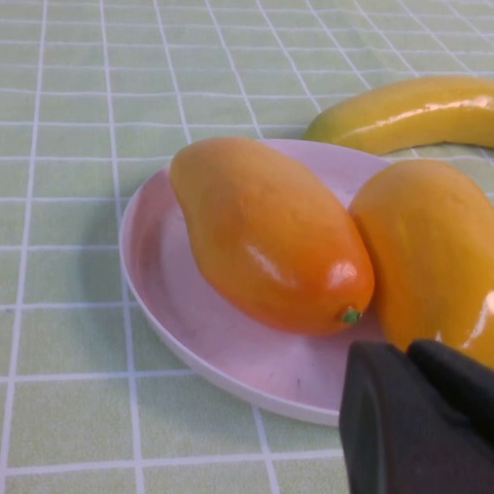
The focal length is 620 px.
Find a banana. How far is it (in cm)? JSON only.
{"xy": [412, 108], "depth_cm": 38.8}
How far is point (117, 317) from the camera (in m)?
0.284
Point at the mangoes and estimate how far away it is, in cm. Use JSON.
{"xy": [268, 242], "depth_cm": 23.9}
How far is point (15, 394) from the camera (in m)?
0.250
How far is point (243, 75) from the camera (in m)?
0.474
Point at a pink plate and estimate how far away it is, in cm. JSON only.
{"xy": [175, 298], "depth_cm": 29.1}
